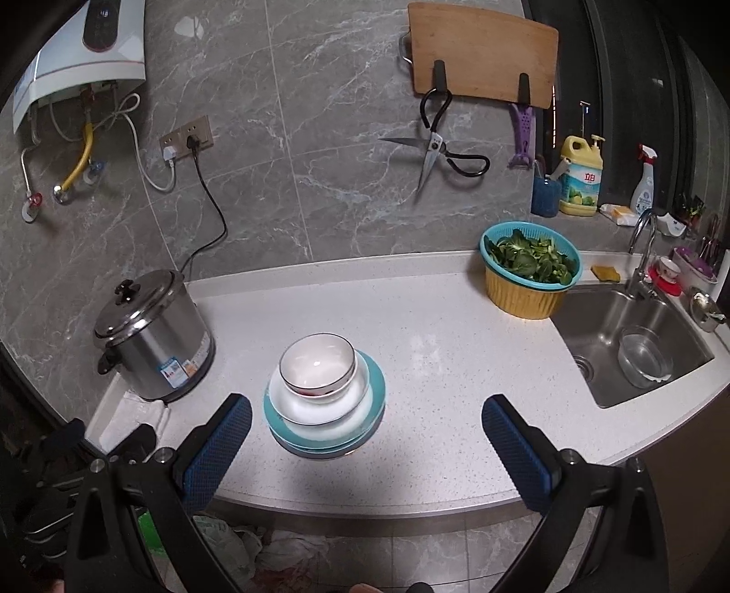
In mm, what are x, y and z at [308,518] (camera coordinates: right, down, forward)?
(-86, 301, 328)

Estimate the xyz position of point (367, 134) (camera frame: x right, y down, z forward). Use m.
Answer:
(0.003, -0.389, 0.513)

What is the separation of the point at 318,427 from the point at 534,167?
0.747m

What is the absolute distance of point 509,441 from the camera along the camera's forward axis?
81 mm

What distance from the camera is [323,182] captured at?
0.585 meters

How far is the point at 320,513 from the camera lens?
1.025 feet

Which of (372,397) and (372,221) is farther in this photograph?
(372,221)

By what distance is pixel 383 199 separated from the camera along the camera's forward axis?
2.007ft

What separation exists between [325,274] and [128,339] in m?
0.507

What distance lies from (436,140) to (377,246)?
0.997 ft

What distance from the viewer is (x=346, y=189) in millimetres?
597

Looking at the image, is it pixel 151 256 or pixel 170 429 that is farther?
pixel 151 256

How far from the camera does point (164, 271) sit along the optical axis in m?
0.482

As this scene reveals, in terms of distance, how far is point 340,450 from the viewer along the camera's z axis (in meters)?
0.366

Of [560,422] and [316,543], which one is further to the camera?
[316,543]

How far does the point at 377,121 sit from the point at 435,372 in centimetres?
52.5

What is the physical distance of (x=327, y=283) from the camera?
747 millimetres

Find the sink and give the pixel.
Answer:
(634, 337)
